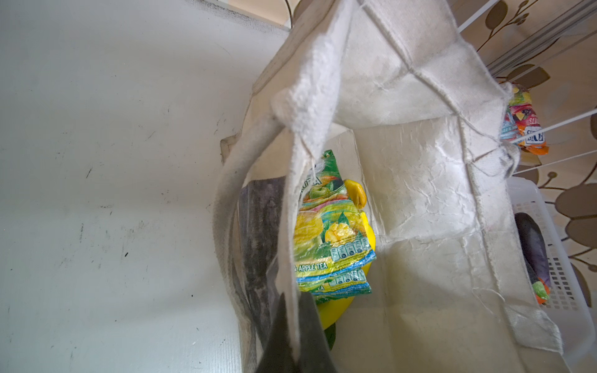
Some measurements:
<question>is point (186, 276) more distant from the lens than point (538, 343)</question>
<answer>Yes</answer>
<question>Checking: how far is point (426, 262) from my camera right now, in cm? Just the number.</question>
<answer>26.2</answer>
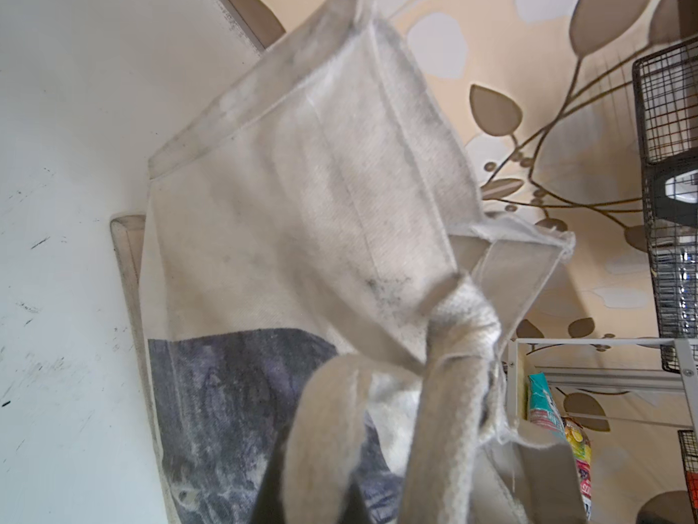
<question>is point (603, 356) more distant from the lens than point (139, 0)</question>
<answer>Yes</answer>
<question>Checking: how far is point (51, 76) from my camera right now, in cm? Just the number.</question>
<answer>25.4</answer>
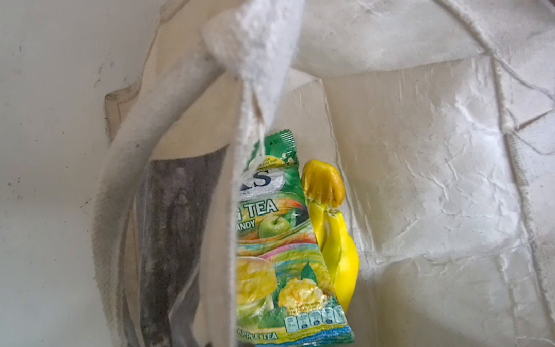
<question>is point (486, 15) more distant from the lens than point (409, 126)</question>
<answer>No</answer>
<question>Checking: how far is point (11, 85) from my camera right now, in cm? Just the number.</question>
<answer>28.3</answer>
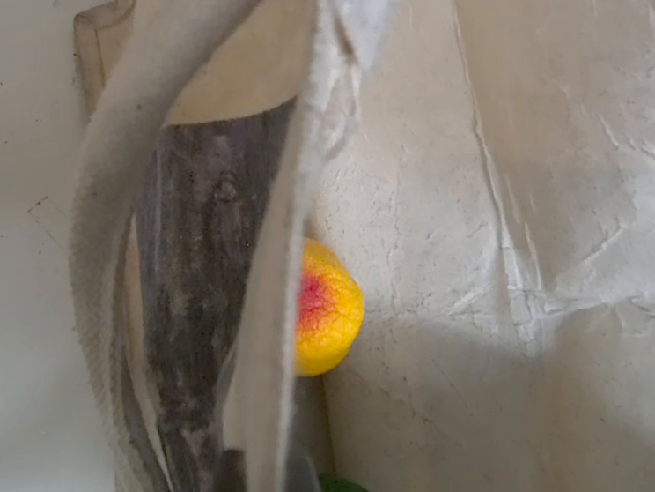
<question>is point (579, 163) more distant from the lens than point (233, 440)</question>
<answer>Yes</answer>
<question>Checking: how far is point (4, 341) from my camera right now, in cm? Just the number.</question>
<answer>28.2</answer>
